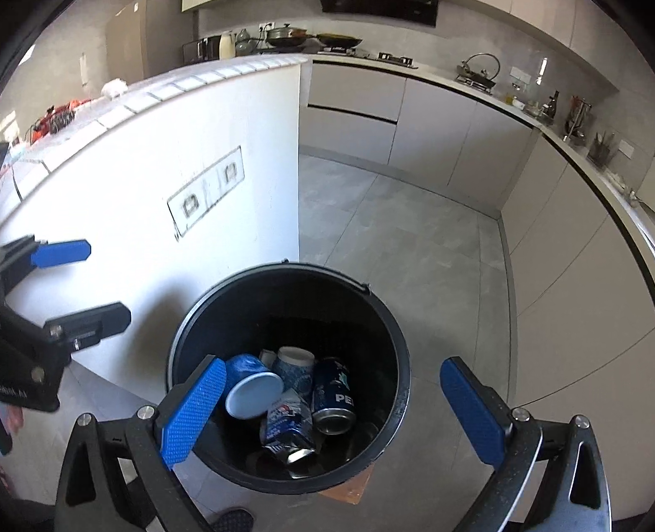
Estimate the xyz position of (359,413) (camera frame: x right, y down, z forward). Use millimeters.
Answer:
(41, 191, 293)

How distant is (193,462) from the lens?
585 millimetres

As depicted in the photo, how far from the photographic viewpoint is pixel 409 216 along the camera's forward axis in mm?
1435

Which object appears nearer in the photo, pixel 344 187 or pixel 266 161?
pixel 266 161

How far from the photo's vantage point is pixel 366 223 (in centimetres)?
136.3

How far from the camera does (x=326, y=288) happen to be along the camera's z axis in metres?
0.294

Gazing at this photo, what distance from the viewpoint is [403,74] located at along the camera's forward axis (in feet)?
3.720

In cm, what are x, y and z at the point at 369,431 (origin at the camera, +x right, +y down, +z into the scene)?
(4.3, 16.9, 22.1)

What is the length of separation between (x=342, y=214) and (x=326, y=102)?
811mm

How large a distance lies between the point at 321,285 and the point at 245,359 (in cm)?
13.9

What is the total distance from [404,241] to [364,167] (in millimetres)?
736

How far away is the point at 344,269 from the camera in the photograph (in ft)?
3.754

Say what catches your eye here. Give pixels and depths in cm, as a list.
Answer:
- black bucket (396, 342): 23.8 cm

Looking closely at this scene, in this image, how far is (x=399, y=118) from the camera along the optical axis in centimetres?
135.9

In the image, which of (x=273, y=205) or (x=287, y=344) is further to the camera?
(x=273, y=205)

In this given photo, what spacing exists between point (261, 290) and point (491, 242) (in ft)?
5.085

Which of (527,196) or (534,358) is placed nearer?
(534,358)

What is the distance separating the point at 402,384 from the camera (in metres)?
0.212
